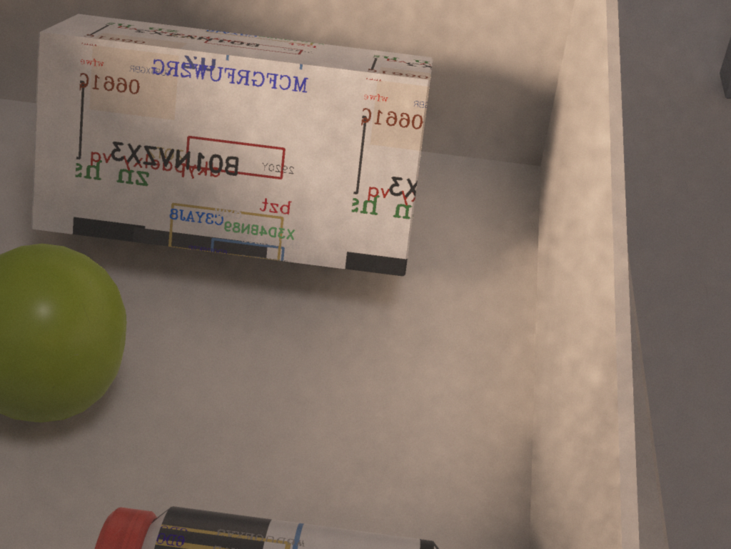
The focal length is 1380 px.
The depth of the box seen at (228, 142) is 59.1 centimeters.
Looking at the surface at (67, 335) and the surface at (160, 3), the camera sits closer to the surface at (67, 335).
Along the camera's viewing axis, the surface at (227, 241) is 60.4 centimeters out.
